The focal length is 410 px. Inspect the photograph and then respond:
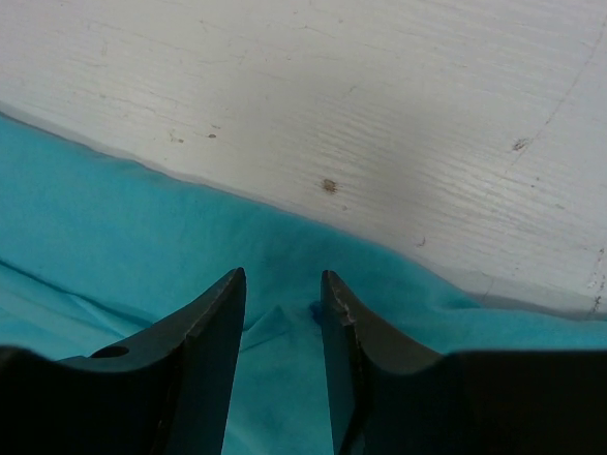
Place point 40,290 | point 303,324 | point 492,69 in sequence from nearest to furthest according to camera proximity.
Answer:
point 492,69
point 303,324
point 40,290

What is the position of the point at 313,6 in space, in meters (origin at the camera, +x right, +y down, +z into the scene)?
(0.004, -0.088, 0.161)

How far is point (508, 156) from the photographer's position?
0.154 meters

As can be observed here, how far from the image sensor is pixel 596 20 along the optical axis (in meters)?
0.143

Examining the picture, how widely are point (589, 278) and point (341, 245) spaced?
9.5 centimetres

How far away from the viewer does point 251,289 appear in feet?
0.582

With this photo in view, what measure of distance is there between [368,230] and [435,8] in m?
0.088

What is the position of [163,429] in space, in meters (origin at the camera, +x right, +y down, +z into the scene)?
(-0.022, 0.032, 0.063)

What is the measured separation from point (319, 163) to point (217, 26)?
0.072 meters

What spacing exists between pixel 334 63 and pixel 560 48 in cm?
8.2

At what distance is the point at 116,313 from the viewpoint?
192 mm

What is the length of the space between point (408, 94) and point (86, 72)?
0.145m

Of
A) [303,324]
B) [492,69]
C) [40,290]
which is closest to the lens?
[492,69]

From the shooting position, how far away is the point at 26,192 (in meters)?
0.194

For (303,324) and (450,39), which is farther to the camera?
(303,324)

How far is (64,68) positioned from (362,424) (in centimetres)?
20.3

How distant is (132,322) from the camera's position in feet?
0.627

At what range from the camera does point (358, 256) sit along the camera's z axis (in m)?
0.166

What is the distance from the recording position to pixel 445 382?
39 mm

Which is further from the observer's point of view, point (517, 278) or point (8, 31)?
point (8, 31)

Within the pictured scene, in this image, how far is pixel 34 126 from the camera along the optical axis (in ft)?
0.637

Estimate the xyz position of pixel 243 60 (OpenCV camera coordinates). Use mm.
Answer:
(-25, -70, 170)
